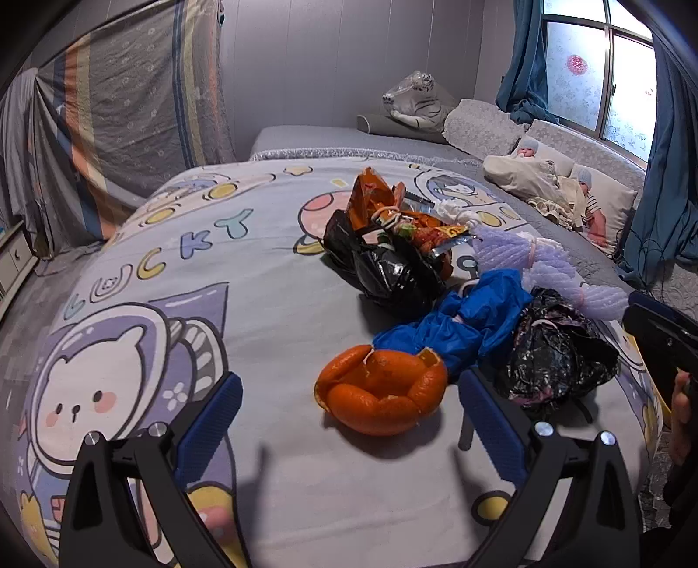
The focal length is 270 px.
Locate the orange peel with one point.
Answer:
(381, 394)

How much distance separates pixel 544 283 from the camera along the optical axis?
0.682 ft

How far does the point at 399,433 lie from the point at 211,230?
11.27 inches

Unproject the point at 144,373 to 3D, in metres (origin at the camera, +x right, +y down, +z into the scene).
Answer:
(-0.141, 0.059, 0.138)

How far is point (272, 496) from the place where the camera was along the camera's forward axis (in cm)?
9.7

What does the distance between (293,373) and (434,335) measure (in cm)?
9.2

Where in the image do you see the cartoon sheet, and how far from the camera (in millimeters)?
(262, 280), 223 millimeters

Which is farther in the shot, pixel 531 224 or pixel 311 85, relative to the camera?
pixel 311 85

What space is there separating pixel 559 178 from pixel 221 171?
4.522 ft

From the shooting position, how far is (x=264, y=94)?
1.60 meters

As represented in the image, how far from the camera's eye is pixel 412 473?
112 mm

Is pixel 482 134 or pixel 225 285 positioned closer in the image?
pixel 225 285

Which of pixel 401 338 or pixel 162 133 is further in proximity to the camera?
pixel 162 133

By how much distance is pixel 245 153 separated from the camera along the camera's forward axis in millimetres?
1866

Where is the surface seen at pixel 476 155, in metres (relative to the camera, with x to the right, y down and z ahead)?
(0.928, -0.950, 1.645)

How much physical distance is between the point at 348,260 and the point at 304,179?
258mm

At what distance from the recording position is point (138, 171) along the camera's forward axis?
1203 mm

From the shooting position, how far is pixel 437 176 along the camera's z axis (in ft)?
1.69

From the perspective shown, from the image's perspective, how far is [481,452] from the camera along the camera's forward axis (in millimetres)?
118
